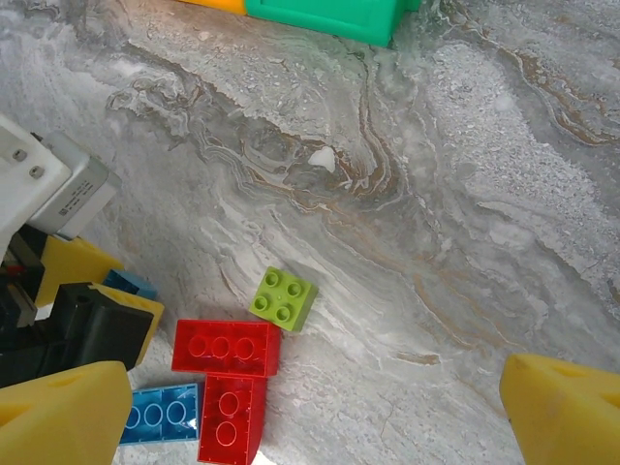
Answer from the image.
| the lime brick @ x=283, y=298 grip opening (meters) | 0.036 |
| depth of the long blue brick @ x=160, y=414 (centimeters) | 23.3 |
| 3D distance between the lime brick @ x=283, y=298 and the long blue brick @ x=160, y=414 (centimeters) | 10.5 |
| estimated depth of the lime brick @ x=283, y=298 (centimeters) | 23.4 |
